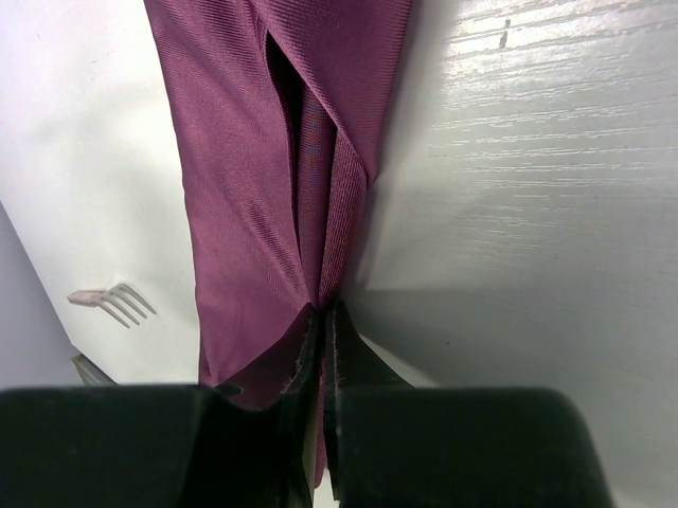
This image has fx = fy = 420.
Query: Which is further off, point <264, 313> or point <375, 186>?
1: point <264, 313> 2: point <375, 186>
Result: 1
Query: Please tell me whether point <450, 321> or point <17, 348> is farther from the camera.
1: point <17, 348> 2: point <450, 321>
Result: 1
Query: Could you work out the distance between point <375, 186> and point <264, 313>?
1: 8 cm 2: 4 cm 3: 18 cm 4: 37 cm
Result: 1
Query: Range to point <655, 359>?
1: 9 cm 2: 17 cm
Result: 1
